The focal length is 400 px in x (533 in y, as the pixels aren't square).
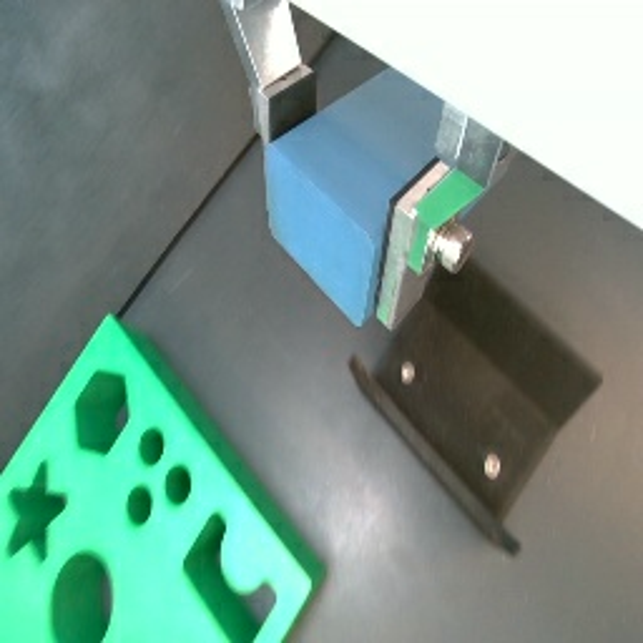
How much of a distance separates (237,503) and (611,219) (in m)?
0.324

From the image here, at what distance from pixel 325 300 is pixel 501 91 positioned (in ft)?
0.893

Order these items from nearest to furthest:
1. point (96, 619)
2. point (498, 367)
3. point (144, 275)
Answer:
point (498, 367)
point (96, 619)
point (144, 275)

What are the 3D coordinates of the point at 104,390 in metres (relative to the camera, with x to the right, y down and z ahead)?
(-0.179, 0.042, 0.334)

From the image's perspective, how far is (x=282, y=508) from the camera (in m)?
0.308

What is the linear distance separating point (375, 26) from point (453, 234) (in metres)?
0.044

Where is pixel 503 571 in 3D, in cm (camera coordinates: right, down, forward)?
(13.0, 12.7, 26.7)

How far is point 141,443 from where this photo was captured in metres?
0.296

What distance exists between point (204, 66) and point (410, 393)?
28.3 cm

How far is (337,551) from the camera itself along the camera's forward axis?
0.293m

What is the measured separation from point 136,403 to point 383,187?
0.821ft

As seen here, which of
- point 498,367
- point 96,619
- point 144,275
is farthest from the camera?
point 144,275

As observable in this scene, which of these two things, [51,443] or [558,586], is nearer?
[558,586]

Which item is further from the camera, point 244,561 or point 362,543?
point 362,543

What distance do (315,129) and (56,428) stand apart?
293 millimetres

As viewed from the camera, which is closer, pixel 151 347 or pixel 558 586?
pixel 558 586

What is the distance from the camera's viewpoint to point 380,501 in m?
0.294

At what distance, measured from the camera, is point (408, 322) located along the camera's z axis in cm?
31.3

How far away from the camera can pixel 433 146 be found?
13.7 cm

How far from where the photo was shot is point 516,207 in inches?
12.67

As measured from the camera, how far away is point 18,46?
30.6cm

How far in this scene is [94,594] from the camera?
317 mm

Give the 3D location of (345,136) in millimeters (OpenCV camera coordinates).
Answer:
(11, -49, 137)
